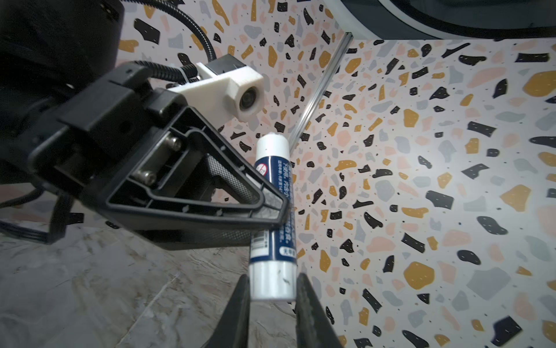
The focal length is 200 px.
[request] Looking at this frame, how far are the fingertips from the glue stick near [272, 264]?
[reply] 1.1 cm
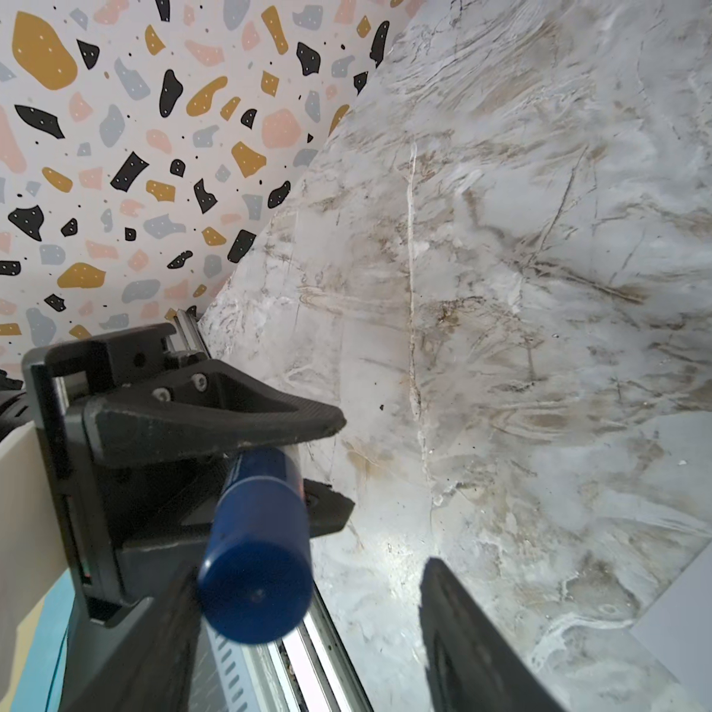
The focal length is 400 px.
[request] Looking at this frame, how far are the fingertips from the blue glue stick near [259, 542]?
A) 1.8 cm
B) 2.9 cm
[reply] A
